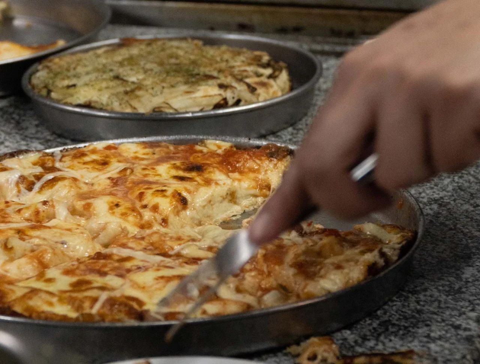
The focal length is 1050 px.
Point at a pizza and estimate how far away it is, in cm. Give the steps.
Position in the image: (161, 77)
Edges: (30, 80), (287, 75)
Size in pixels = sqrt((287 - 30)^2 + (80 - 75)^2) = 257 px
Real size: about 29.6 cm
Depth = focal length * real size / size in pixels = 1050 * 29.6 / 257 = 120.9 cm
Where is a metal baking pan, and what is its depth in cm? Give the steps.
Position in the image: (192, 121)
Edges: (44, 119), (317, 80)
Size in pixels = sqrt((317 - 44)^2 + (119 - 80)^2) = 276 px
Real size: about 28.9 cm
Depth = focal length * real size / size in pixels = 1050 * 28.9 / 276 = 109.9 cm
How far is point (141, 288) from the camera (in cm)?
79.0
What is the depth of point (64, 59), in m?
1.275
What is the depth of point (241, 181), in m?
0.965
